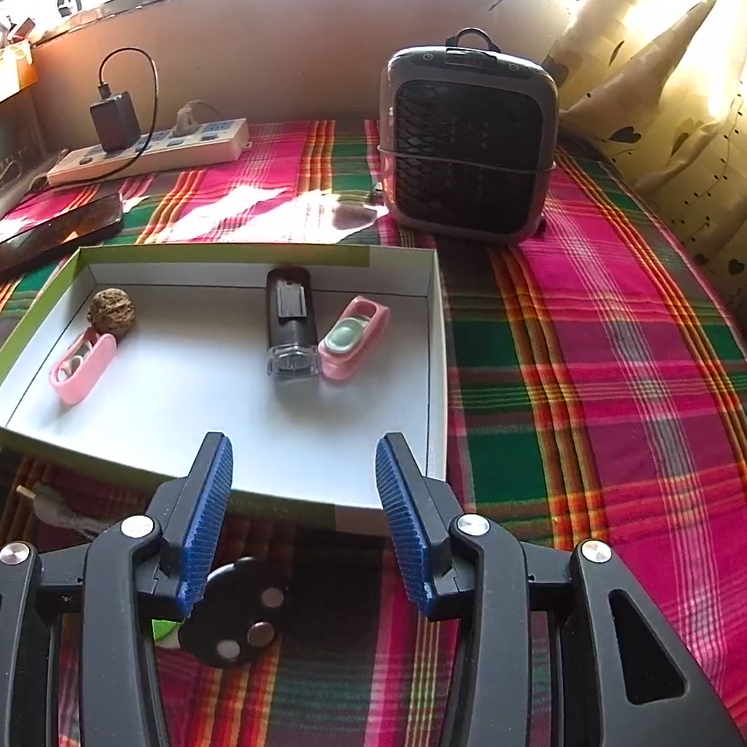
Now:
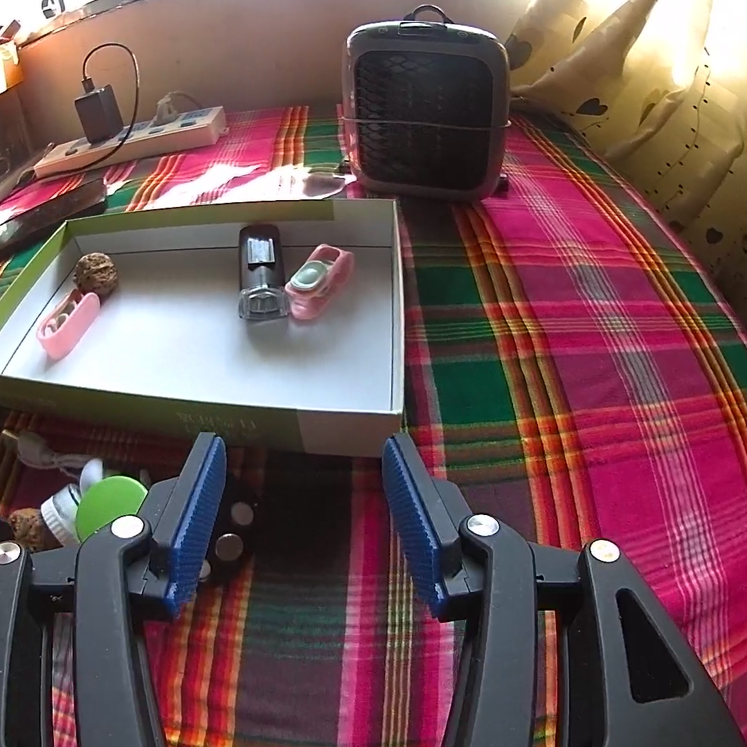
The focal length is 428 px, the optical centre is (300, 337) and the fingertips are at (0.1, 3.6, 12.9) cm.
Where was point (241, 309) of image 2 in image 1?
[270, 367]
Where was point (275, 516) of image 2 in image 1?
[304, 592]
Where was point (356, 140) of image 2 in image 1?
[392, 171]
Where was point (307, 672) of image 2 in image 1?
[331, 742]
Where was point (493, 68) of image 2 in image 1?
[544, 107]
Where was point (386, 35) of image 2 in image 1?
[431, 63]
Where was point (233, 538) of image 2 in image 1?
[264, 627]
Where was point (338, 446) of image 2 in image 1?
[372, 530]
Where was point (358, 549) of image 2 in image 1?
[385, 628]
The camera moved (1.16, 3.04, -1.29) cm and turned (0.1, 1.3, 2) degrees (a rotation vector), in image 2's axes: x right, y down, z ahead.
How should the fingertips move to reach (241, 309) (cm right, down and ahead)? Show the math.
Same point in image 1: (270, 367)
Lens distortion: small
Corrected for the turn = (270, 367) rotated by (-0.1, -1.3, -2) degrees = (261, 369)
Parallax in y = 369 - 309 = 60 px
Pixels from centre = 369 - 337 = 32 px
Depth = (focal length * move down - pixels from centre * move ahead) / parallax = (428 * 3.04 - 32 * (-1.29)) / 60 = (1301.12 - (-41.28)) / 60 = 1342.4 / 60 = 22.4 cm
Right of the camera = (x - centre x) * depth / focal length = (241 - 300) * 22.4 / 428 = -3.1 cm
Down from the camera = (y - centre y) * depth / focal length = (309 - 337) * 22.4 / 428 = -1.5 cm
From the fingertips = (right, down, depth) - fingertips = (-3.1, -1.5, 22.4) - (0.1, 3.6, 12.9) = (-3.2, -5.1, 9.5) cm
Between the fingers? no
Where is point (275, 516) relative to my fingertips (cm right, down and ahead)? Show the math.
Same point in image 1: (304, 592)
Lens distortion: too large to triangulate
Estimated depth ~ 15.9 cm
Right of the camera ~ -1.0 cm
Down from the camera ~ 7.1 cm
From the fingertips = (right, down, depth) - fingertips = (-1.0, 7.1, 15.9) - (0.1, 3.6, 12.9) = (-1.1, 3.5, 3.0) cm
Between the fingers? no
